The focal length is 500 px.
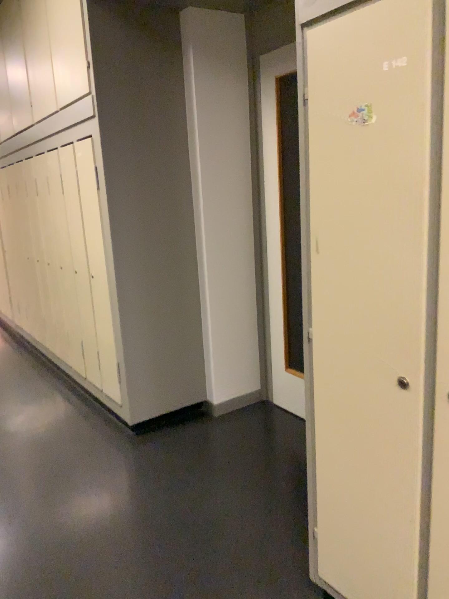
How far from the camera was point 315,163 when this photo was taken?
1.41m

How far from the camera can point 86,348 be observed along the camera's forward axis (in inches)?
136

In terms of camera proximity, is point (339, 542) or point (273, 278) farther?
point (273, 278)

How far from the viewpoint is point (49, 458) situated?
2801 millimetres

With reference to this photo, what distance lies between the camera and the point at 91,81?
2695mm

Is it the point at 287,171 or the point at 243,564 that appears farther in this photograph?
the point at 287,171

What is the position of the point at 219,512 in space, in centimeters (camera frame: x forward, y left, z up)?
(225, 2, -99)

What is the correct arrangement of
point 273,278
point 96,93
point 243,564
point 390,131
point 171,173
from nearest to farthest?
point 390,131, point 243,564, point 96,93, point 171,173, point 273,278

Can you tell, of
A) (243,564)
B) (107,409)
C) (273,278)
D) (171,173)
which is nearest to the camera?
(243,564)

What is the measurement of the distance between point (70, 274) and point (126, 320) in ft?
2.88

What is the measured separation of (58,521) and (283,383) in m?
1.53

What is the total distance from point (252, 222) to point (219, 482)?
5.11 feet

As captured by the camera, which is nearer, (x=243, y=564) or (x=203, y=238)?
(x=243, y=564)

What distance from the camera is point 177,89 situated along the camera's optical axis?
288cm

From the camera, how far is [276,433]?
2959mm

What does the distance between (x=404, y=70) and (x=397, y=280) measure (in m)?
0.48

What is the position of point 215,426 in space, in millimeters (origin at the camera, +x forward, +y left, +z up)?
(3096, 52, -823)

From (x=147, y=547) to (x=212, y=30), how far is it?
107 inches

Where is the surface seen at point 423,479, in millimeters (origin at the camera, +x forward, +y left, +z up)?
(1256, -502, -469)

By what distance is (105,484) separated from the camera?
2.52 m

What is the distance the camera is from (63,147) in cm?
324

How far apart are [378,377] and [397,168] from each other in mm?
537

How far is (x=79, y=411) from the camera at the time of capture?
134 inches
